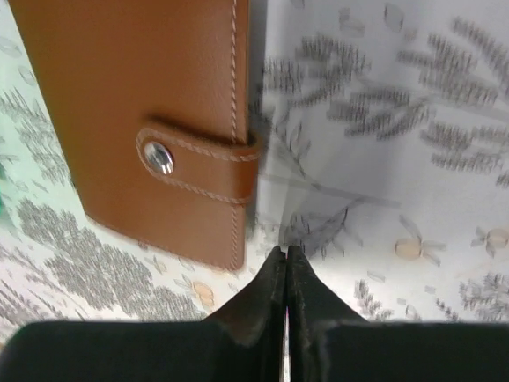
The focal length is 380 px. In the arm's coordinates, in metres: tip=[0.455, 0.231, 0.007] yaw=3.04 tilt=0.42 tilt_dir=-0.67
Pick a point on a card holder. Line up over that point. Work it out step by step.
Card holder: pixel (136, 51)
Spot straight below the gripper: (289, 248)
Gap right in the image ≈ -0.038 m
Gap up in the image ≈ 0.077 m
Image right, in the arm's axes = (cos(yaw), sin(yaw)) = (cos(3.04), sin(3.04)) = (-0.995, 0.101)
Image up, in the arm's axes = (-sin(yaw), cos(yaw)) = (-0.101, -0.995)
Move = gap right × image right + gap up × image up = -0.038 × (-0.995, 0.101) + 0.077 × (-0.101, -0.995) = (0.030, -0.080) m
Target = tip + move = (0.455, 0.231) + (0.030, -0.080) = (0.485, 0.151) m
Length of the move = √(0.030² + (-0.080)²) = 0.085 m
Lined up to begin with (within 0.02 m)? 0.085 ≥ 0.02, so no
